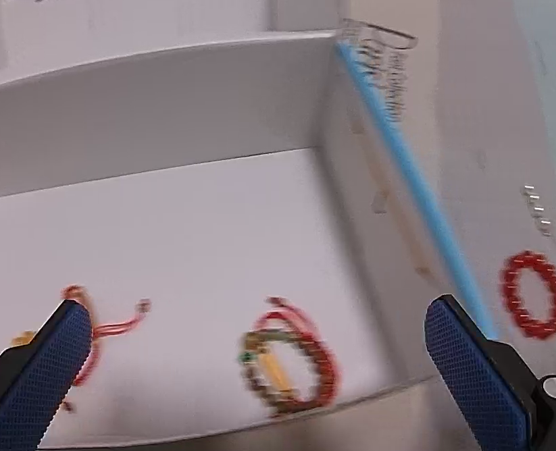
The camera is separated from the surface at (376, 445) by 0.25 m.
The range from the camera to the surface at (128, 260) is 0.31 m.
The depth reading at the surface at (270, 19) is 0.47 m.
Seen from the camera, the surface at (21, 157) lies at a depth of 0.29 m.
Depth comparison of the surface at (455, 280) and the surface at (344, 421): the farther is the surface at (344, 421).
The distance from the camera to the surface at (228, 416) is 0.25 m.
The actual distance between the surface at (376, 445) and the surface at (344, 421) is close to 0.03 m.
